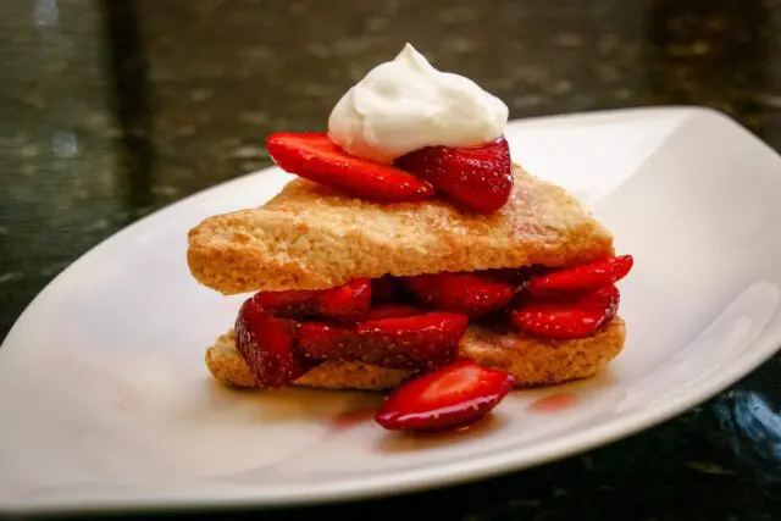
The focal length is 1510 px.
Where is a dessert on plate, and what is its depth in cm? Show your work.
Pixel: (410, 260)
Opposite edges: (190, 238), (619, 278)
Apparent span = √((619 - 190)² + (278 - 238)²) = 431 px
Physical span ≈ 10.3 cm
Depth = focal length × physical span / apparent span = 1510 × 10.3 / 431 = 36.1 cm
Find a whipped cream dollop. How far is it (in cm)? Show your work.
Pixel: (414, 110)
Opposite edges: (330, 116), (507, 106)
Apparent span = √((507 - 330)² + (116 - 106)²) = 177 px
Physical span ≈ 4.4 cm
Depth = focal length × physical span / apparent span = 1510 × 4.4 / 177 = 37.5 cm
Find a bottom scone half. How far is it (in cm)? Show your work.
Pixel: (470, 345)
Opposite edges: (210, 371), (620, 349)
Apparent span = √((620 - 210)² + (371 - 349)²) = 411 px
Physical span ≈ 9.7 cm
Depth = focal length × physical span / apparent span = 1510 × 9.7 / 411 = 35.6 cm
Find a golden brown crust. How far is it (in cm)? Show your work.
Pixel: (388, 239)
Opposite edges: (187, 254), (608, 232)
Apparent span = √((608 - 187)² + (254 - 232)²) = 422 px
Physical span ≈ 10.0 cm
Depth = focal length × physical span / apparent span = 1510 × 10.0 / 422 = 35.8 cm
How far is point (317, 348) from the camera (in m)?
0.356
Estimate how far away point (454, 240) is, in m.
0.357
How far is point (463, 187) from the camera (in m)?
0.364
